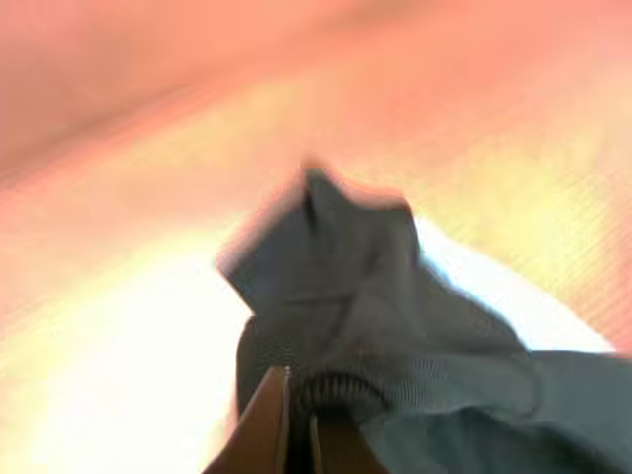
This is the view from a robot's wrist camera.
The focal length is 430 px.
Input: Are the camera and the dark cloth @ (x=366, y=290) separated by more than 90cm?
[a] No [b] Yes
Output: [a] No
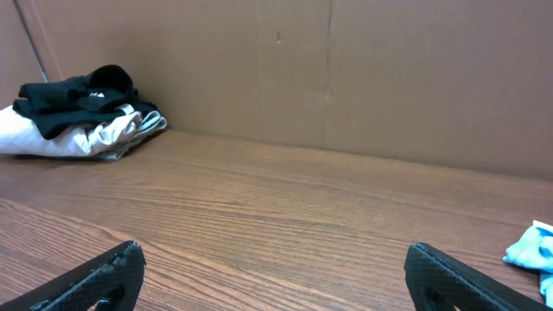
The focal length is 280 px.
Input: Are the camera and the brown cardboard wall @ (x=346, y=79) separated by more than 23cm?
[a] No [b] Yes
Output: [b] Yes
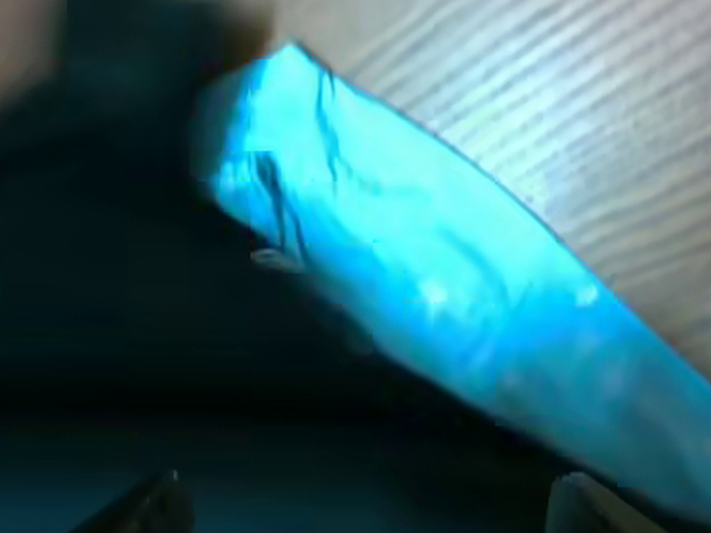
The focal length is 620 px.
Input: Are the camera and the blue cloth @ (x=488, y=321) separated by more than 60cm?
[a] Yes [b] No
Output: [b] No
